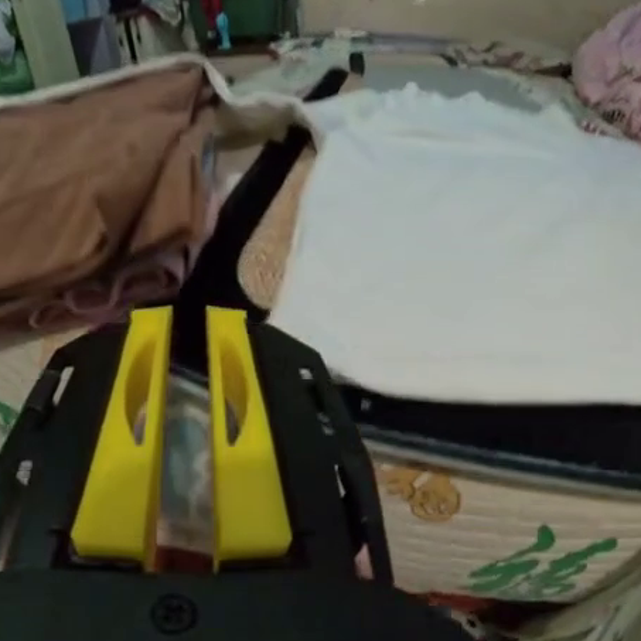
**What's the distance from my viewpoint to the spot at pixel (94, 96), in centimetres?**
I'd say 52.0 cm.

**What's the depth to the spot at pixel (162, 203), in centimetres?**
Looks like 28.9 cm.

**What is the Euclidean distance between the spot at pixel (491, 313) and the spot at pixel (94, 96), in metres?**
Around 0.654 m.

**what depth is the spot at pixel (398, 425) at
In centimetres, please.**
Looks like 30.4 cm.

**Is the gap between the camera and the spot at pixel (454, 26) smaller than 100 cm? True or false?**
false

